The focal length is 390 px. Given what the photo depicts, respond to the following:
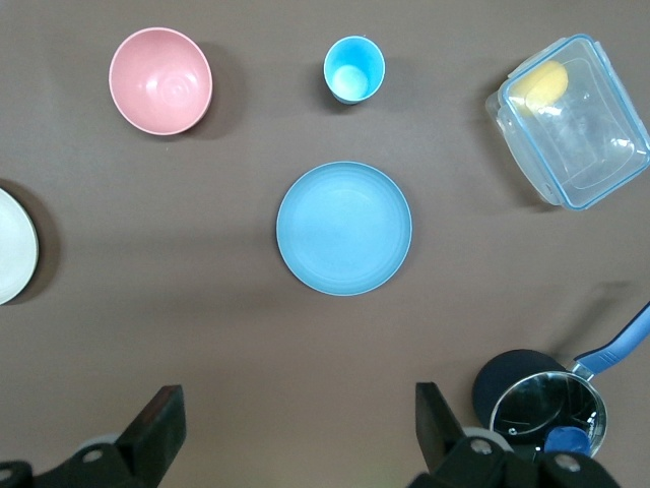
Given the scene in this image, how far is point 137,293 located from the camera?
61.1 cm

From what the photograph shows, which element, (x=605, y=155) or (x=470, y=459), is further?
(x=605, y=155)

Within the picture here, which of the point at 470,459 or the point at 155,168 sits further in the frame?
the point at 155,168

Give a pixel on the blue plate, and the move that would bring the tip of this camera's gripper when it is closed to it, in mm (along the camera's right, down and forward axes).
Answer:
[344,229], offset (37, -84, 427)

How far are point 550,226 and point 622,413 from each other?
0.344 meters

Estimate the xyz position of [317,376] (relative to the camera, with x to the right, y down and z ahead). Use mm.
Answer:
(-16, 212, 636)

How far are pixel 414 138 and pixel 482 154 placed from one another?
10.4 centimetres

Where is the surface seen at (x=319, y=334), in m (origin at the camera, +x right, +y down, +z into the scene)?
(-0.013, 0.142, 0.624)

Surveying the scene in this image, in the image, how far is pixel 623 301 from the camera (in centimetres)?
61.6

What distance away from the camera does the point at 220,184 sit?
0.584 m

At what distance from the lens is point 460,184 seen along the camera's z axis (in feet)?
1.921

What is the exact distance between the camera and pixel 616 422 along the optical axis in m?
0.648

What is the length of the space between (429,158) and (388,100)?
102 mm

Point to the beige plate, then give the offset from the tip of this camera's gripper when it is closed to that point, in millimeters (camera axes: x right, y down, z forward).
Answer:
(12, 245), offset (-457, -60, 415)

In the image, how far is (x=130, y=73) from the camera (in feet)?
1.760

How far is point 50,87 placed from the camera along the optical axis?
1.834ft

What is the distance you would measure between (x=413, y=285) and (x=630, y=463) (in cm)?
48.9

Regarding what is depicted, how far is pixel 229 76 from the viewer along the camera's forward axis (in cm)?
55.7
